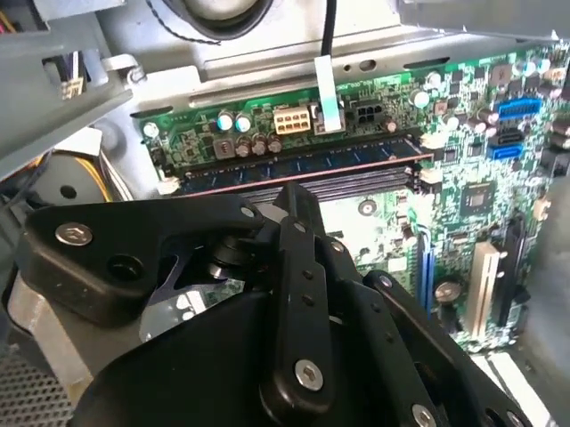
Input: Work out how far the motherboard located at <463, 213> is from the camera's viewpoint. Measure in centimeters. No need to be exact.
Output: Roughly 23 cm.
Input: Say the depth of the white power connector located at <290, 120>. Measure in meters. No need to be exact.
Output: 0.18 m, roughly.
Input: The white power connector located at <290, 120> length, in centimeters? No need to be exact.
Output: Best guess, 2 cm.
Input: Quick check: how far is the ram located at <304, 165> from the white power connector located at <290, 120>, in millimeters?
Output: Roughly 25 mm in a straight line.
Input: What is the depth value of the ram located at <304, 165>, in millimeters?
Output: That's 183 mm.
